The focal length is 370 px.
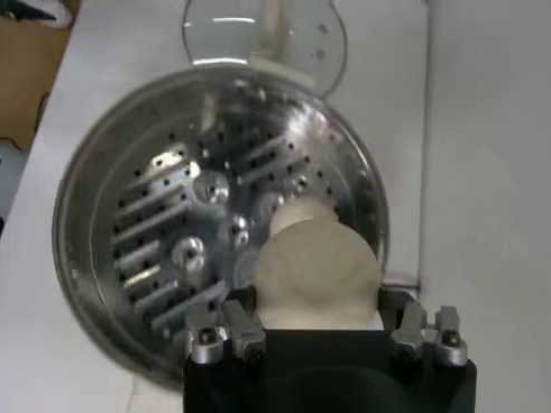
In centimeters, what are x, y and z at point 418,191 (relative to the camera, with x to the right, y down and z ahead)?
(24.3, -2.6, 61.1)

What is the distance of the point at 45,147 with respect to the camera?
1.779 feet

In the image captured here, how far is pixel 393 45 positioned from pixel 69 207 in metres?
0.610

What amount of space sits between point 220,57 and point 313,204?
0.358 metres

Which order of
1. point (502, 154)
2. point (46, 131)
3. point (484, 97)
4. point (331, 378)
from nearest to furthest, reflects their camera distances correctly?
point (331, 378) < point (502, 154) < point (484, 97) < point (46, 131)

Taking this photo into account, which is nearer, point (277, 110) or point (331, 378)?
point (331, 378)

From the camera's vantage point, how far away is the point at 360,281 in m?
0.219

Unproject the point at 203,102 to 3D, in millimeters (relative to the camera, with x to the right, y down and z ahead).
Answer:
(-79, -115, 413)

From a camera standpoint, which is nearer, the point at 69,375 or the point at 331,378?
the point at 331,378

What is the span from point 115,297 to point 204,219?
0.379 feet

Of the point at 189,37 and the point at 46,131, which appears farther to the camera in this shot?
the point at 189,37

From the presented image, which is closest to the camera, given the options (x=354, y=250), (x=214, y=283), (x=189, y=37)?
(x=354, y=250)

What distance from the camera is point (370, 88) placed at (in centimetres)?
64.5

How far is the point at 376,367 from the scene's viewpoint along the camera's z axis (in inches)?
5.49

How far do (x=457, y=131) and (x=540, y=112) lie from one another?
0.164 metres

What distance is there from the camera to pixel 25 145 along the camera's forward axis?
1263mm

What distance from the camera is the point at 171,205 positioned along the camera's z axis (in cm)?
40.1

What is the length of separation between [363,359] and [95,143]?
0.984 ft

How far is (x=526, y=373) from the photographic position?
0.341 metres

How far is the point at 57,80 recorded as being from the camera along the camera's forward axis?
57.0cm

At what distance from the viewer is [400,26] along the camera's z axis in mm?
688

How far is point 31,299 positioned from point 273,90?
0.409m

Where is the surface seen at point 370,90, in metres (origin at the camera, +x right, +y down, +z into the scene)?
(0.170, -0.206, 0.643)
